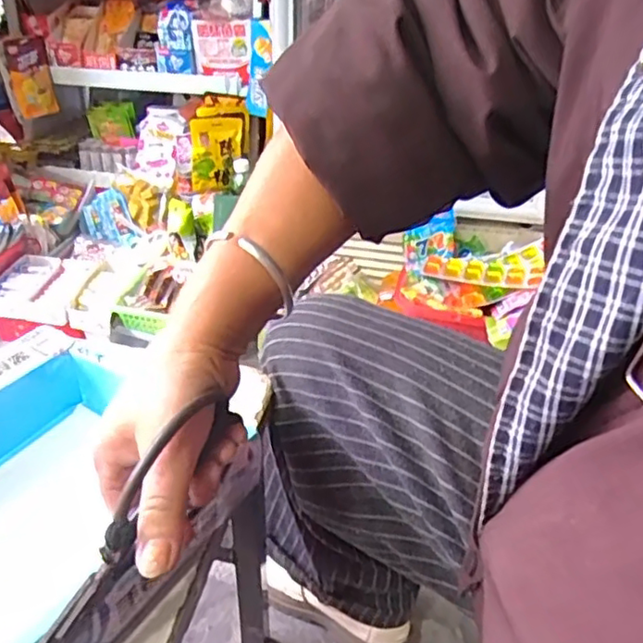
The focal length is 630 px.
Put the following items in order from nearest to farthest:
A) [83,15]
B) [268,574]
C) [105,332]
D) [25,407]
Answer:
1. [25,407]
2. [268,574]
3. [105,332]
4. [83,15]

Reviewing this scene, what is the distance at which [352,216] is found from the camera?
1.102ft

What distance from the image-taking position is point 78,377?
0.484 metres

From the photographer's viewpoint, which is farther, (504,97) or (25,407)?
(25,407)

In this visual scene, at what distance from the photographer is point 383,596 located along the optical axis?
0.699 m

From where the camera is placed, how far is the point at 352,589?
68.9 centimetres

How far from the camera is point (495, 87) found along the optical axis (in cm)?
29.4

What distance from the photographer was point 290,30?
1092 millimetres

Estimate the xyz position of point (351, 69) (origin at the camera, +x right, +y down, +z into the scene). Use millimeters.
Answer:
(14, -125, 309)

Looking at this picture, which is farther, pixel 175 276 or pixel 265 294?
pixel 175 276

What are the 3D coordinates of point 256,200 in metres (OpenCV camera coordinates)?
(-0.035, -0.066, 0.337)

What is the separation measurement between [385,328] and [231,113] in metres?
0.899

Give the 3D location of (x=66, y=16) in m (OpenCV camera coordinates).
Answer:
(-0.593, -0.709, 1.407)

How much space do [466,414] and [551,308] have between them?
0.275m

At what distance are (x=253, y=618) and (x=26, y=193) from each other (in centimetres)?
106.5

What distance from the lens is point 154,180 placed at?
1455 millimetres

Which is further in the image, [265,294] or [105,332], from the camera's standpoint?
[105,332]

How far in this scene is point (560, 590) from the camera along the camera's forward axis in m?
0.191

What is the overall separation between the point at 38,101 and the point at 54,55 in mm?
106

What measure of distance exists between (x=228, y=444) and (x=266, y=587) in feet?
1.789

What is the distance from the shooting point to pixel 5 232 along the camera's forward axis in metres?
1.238

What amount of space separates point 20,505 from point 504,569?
1.155 ft

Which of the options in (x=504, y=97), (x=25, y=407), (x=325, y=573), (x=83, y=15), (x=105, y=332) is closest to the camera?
(x=504, y=97)
